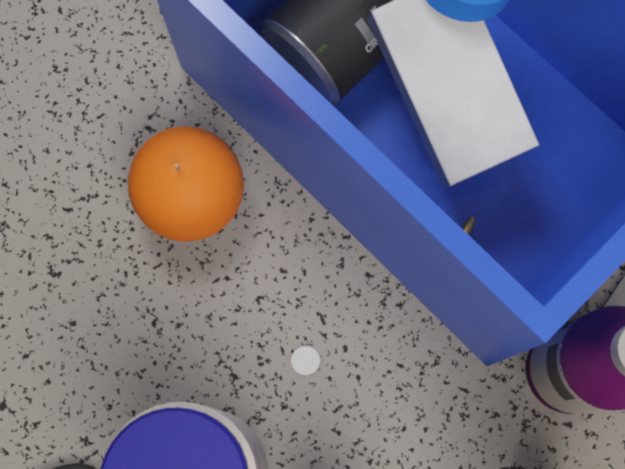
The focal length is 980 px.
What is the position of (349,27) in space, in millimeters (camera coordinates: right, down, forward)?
(24, -133, 629)

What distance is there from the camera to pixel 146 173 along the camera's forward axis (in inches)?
24.34

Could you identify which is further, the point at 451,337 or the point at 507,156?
the point at 451,337

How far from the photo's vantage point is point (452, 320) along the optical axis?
0.631 m

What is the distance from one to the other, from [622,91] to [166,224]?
1.022ft

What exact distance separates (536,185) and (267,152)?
189mm

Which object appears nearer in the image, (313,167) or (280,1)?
(313,167)

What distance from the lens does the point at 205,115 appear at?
2.279 ft

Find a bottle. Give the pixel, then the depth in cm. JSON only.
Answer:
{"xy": [602, 362], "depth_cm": 52.7}

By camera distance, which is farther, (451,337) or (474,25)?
(451,337)

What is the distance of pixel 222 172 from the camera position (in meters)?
0.622

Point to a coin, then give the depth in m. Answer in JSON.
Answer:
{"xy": [305, 360], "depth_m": 0.658}

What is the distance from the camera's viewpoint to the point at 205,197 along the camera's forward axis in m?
0.616

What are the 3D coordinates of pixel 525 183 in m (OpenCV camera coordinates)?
(0.147, -0.035, 0.681)

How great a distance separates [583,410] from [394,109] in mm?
242

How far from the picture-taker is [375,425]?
0.651m

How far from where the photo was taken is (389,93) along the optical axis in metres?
0.695

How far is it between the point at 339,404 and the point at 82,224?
21.6cm

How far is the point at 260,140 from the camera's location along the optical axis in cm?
67.7

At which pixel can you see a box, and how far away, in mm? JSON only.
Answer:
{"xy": [452, 88], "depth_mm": 598}
